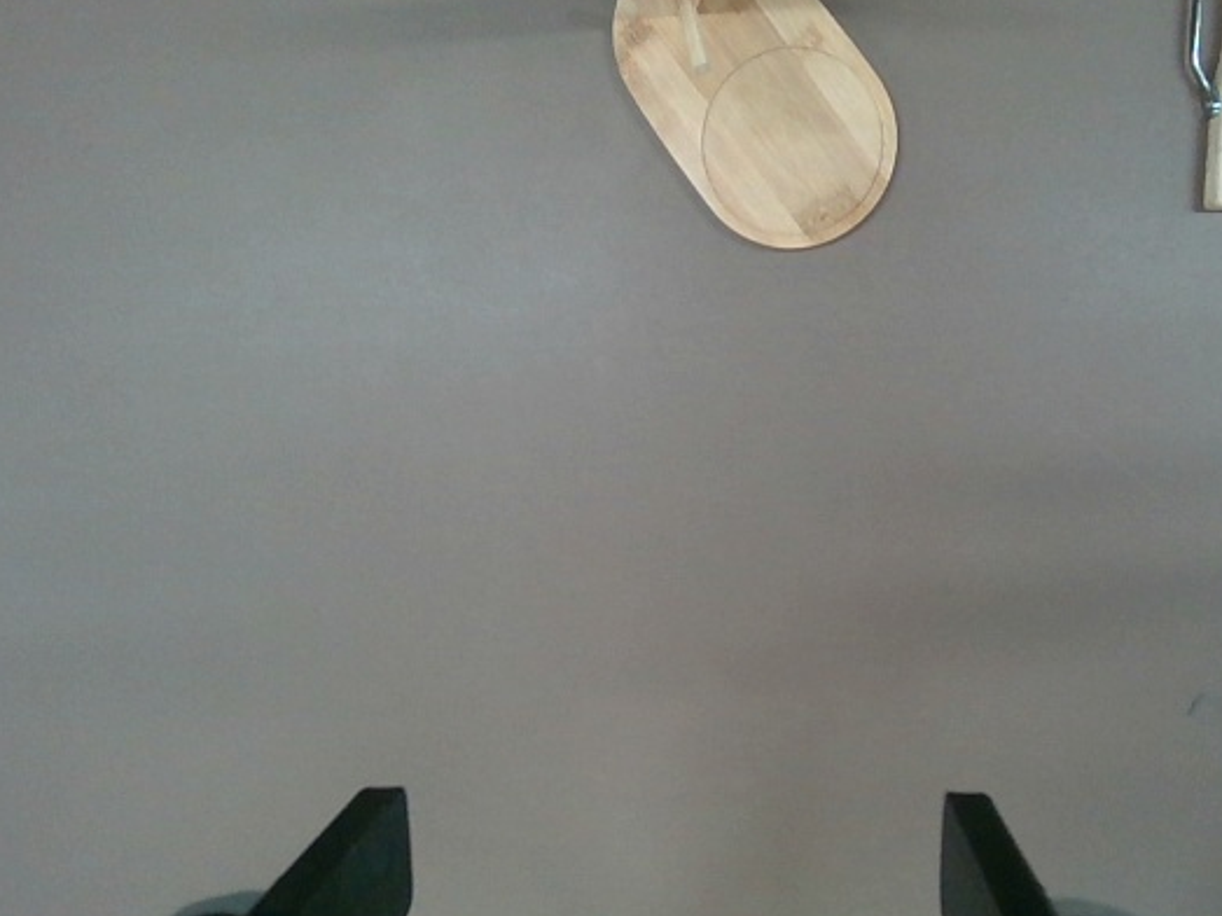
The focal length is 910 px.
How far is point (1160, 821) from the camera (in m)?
0.681
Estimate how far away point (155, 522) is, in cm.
65.5
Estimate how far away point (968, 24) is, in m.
0.591
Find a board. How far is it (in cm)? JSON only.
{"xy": [779, 129], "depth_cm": 59.4}
